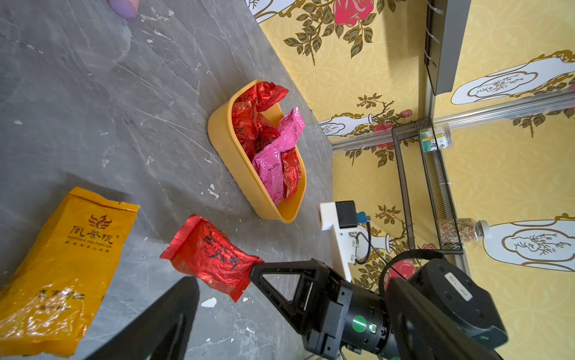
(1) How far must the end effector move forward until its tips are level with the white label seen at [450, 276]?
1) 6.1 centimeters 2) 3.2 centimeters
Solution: 1) 6.1 centimeters
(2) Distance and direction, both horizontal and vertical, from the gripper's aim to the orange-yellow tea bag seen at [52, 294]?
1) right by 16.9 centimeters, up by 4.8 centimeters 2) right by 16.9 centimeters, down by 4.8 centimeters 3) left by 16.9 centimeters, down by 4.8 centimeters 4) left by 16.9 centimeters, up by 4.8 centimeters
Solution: 3) left by 16.9 centimeters, down by 4.8 centimeters
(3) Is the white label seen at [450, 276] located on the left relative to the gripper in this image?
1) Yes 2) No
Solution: 2) No
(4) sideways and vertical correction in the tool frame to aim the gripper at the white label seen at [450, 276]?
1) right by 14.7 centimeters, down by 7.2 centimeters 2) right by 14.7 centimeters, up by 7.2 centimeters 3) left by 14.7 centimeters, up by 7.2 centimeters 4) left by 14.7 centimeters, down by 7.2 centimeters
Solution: 1) right by 14.7 centimeters, down by 7.2 centimeters
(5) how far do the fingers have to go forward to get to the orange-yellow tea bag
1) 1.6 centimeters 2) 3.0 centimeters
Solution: 2) 3.0 centimeters
